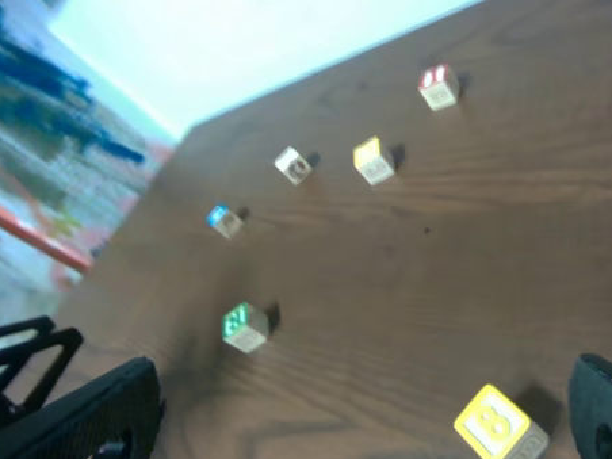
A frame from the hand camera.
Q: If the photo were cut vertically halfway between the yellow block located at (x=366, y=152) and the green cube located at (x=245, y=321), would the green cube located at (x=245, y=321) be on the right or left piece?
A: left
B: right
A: A
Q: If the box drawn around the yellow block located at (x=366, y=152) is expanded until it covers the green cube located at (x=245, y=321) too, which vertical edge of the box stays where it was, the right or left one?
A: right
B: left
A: A
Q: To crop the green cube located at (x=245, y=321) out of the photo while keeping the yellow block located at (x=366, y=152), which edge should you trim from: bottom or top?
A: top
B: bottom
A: B
